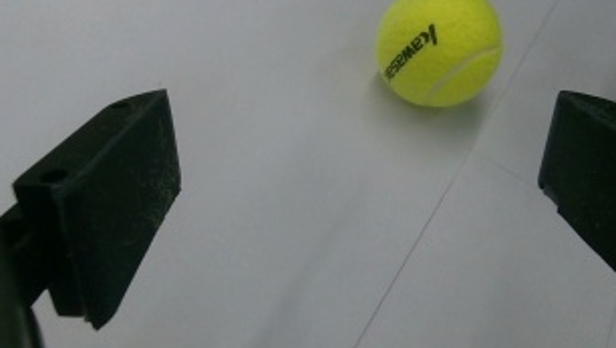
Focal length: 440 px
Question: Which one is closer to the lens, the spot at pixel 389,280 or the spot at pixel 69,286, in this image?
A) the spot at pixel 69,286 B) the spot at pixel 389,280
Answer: A

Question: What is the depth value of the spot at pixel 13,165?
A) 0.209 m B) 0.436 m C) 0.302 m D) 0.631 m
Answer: A

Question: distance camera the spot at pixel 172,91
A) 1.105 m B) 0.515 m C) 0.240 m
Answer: C

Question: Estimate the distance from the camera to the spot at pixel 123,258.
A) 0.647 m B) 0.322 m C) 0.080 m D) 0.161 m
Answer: C

